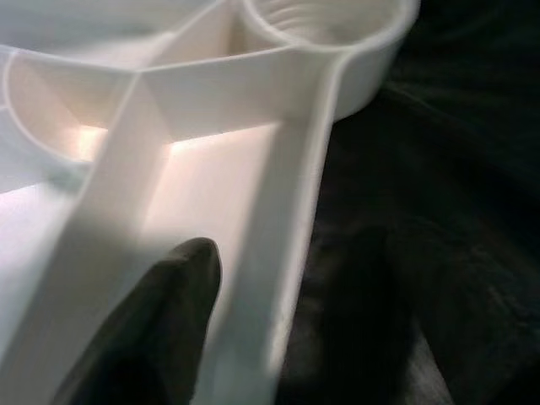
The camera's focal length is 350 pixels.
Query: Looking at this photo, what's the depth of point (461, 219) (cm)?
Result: About 11.2cm.
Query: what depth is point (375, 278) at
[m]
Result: Around 0.106m.
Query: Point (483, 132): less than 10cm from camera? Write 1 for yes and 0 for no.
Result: 0
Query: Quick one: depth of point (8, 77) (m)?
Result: 0.123m.
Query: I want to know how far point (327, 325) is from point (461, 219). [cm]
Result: Roughly 5.7cm in a straight line.
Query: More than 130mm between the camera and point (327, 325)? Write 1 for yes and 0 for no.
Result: 0
